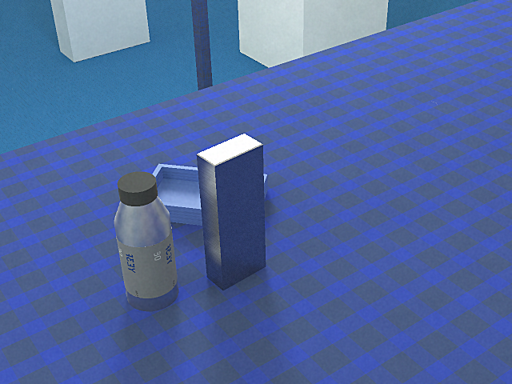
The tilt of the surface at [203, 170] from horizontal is 90 degrees.
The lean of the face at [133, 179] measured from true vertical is 90 degrees.
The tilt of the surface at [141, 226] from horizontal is 68 degrees.
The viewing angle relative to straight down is 56 degrees.
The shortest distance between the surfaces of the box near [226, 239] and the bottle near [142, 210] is 2.7 centimetres.
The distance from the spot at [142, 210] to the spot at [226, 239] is 7.9 centimetres.
